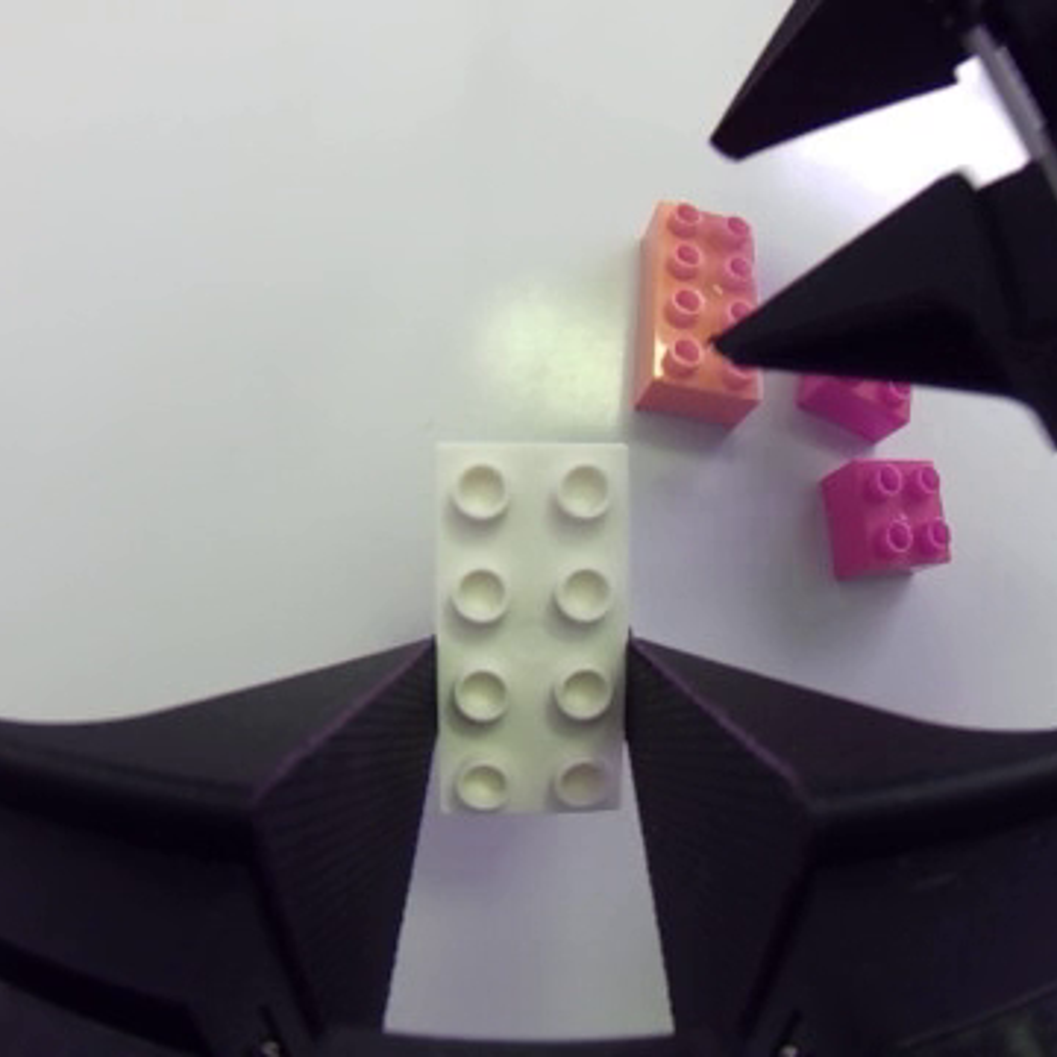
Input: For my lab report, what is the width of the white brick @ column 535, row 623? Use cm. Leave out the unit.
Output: 3.2
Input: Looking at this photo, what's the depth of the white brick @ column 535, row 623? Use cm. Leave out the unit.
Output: 10.9
